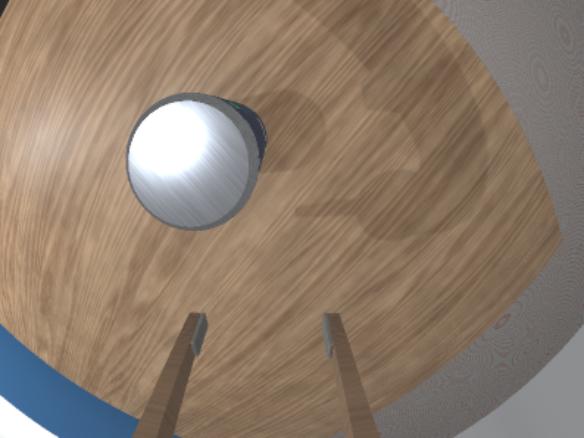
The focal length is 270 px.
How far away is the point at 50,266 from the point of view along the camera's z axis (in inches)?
10.25

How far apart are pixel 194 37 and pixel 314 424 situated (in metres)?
0.613

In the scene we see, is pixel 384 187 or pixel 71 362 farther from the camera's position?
pixel 71 362

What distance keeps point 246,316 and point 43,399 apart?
496mm

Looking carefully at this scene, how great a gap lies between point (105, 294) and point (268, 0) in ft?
1.216

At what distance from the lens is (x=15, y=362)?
0.283 meters

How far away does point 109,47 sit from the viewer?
0.179m

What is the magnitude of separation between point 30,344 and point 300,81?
66.7cm

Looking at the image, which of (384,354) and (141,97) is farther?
(384,354)

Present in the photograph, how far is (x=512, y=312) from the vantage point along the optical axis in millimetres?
1531

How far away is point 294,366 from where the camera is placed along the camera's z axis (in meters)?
0.339

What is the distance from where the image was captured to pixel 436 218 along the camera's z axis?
265 millimetres

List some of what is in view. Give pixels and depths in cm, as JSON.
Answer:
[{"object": "can", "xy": [194, 159], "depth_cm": 11.1}]

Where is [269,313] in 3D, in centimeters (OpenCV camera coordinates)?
(-2.5, 10.9, 29.8)

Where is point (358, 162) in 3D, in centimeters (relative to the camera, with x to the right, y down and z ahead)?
(6.0, -5.2, 23.9)

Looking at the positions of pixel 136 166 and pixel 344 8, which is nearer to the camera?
pixel 136 166

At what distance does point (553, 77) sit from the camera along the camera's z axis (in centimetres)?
89.0

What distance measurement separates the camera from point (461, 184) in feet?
0.826
